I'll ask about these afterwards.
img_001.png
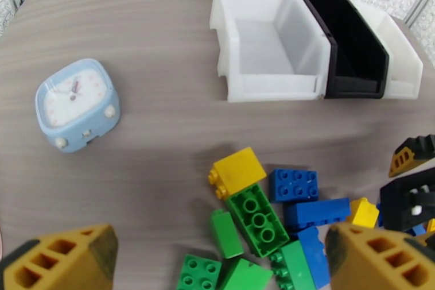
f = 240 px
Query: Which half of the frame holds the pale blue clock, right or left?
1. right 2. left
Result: 2. left
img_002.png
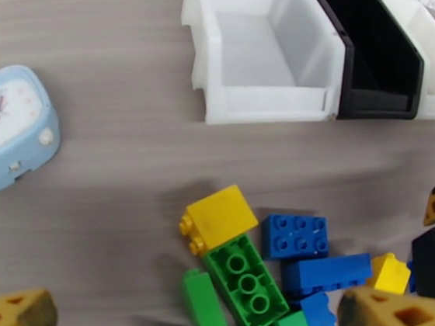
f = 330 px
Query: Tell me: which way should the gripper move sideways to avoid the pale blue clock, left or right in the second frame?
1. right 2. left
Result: 1. right
